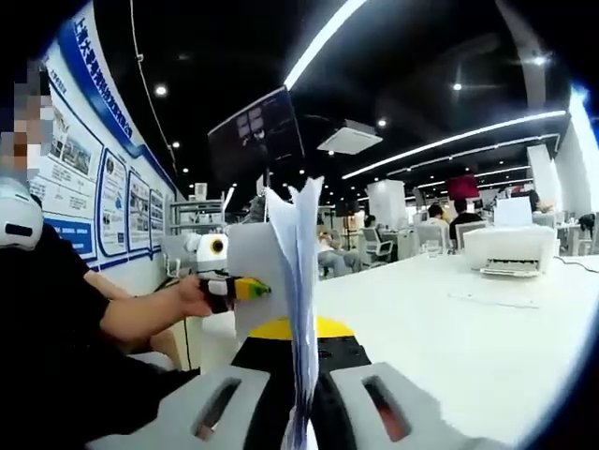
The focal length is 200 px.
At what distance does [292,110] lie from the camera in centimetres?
73.8

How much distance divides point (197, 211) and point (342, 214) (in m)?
3.886

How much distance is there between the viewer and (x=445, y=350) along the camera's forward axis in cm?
19.8

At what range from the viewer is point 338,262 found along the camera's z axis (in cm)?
259.6

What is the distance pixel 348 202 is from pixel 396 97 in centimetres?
319.5

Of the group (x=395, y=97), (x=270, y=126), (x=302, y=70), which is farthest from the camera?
(x=395, y=97)

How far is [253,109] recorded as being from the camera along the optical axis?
0.810m

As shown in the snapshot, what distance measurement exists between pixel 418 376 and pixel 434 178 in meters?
6.437

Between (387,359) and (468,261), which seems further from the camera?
(468,261)

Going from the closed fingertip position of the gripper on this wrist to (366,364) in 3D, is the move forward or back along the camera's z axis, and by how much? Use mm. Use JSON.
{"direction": "back", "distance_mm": 67}

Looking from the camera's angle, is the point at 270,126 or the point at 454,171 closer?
the point at 270,126

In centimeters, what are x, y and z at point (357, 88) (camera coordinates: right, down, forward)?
(80.7, -193.9, 215.5)

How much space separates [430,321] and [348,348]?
36.2 centimetres

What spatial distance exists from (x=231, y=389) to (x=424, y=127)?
165.64 inches

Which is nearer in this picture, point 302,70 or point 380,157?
point 302,70

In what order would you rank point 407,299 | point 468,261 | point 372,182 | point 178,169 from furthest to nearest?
point 372,182 > point 178,169 > point 468,261 > point 407,299

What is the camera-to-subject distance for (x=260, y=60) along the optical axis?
5.372 ft

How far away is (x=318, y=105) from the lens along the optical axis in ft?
8.555

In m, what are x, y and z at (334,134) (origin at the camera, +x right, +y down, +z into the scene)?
(0.574, -1.549, 2.973)

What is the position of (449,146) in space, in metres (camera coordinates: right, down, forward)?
(3.603, -1.961, 3.430)

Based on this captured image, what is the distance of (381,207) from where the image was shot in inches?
208.79

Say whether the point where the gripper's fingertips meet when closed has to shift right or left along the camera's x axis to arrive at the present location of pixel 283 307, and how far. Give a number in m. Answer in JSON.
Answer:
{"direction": "left", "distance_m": 0.033}

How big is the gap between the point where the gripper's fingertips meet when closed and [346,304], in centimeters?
39.7

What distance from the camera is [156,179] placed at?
3118 millimetres

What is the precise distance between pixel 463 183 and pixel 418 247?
1259 millimetres

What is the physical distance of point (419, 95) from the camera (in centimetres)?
202.9

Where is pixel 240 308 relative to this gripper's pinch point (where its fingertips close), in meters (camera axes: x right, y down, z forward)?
(-0.100, 0.064, 0.139)
